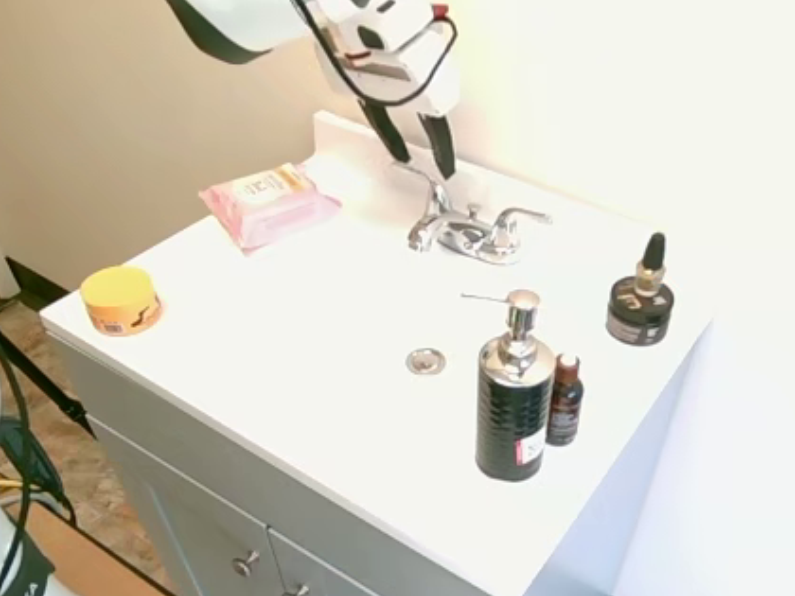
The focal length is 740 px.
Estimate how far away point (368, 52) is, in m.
0.77
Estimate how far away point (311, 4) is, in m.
0.64
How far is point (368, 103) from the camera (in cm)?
87.1
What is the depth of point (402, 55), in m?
0.73
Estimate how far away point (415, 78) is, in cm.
75.0
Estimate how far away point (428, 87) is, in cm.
74.7
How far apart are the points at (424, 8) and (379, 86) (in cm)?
11.2
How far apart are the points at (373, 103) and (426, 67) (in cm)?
15.0
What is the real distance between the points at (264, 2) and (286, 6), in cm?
1.9
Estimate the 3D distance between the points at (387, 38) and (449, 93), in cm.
8.4
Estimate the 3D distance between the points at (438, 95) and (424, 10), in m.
0.08
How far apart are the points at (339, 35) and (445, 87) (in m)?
0.12
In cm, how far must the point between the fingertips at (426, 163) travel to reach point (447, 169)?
5.0
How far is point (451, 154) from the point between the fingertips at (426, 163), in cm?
5.6
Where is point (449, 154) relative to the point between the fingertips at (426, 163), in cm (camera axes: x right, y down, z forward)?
3.0, 0.4, -4.8
